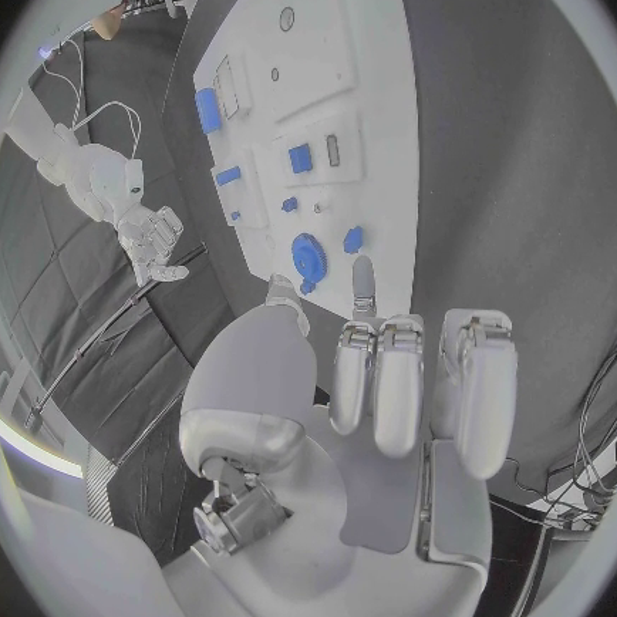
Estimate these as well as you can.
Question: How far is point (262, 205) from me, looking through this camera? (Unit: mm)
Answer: approx. 279mm

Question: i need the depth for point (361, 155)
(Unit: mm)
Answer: approx. 147mm

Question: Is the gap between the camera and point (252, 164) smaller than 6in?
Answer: no

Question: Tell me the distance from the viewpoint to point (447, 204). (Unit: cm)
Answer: approx. 11.9cm

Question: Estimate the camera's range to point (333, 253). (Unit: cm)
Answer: approx. 23.6cm

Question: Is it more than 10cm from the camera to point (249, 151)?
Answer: yes

